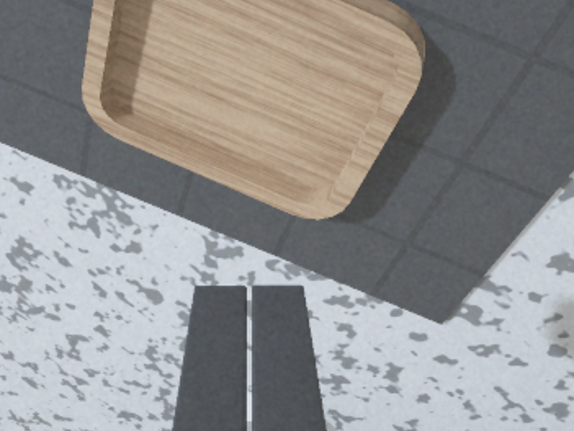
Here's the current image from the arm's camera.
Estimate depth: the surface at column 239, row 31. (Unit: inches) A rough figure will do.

7 inches

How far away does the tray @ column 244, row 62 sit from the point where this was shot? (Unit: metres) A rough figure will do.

0.19 metres

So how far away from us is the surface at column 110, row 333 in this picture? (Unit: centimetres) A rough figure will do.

31 centimetres

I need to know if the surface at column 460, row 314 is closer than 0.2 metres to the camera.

No

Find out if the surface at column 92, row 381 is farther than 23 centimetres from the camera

Yes

